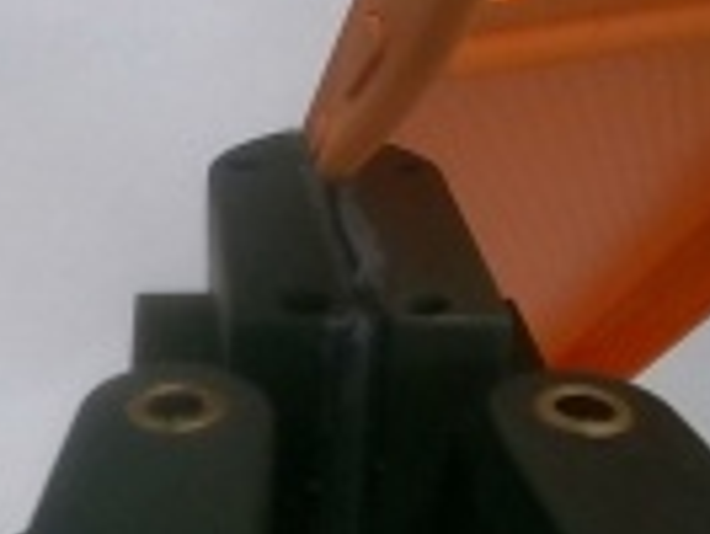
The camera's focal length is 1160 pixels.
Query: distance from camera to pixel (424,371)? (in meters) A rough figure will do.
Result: Depth: 0.09 meters.
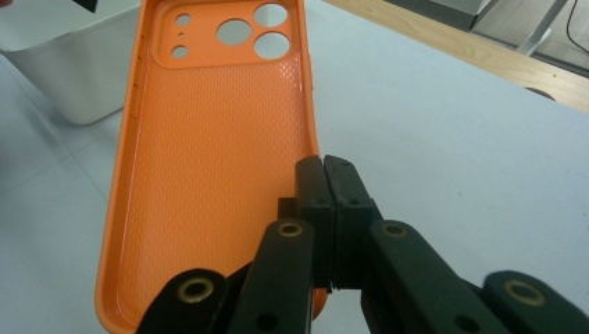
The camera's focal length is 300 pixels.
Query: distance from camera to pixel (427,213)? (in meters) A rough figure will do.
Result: Depth: 0.25 meters.
